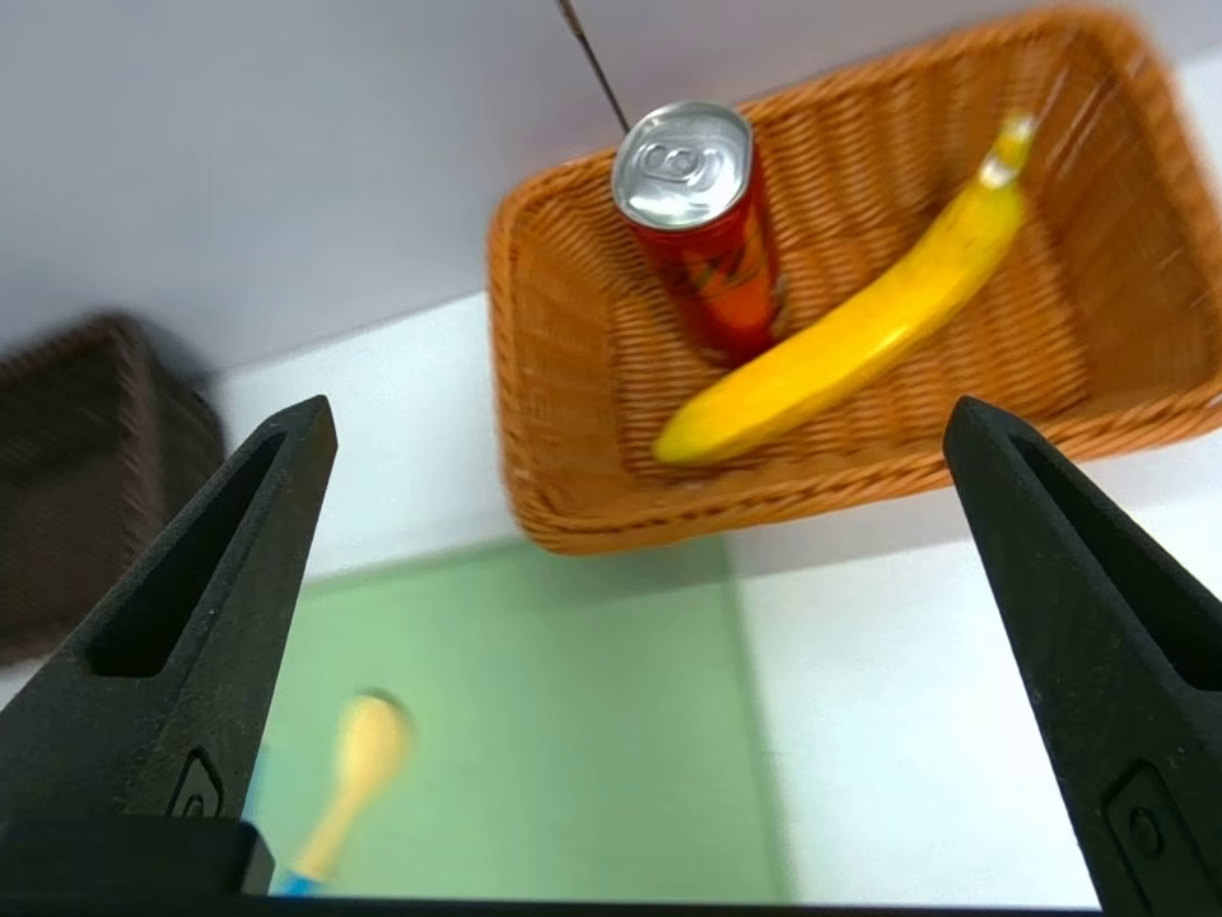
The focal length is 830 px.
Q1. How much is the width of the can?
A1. 5.1 cm.

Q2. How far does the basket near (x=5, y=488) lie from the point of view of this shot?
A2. 62.3 cm.

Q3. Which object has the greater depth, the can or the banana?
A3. The banana.

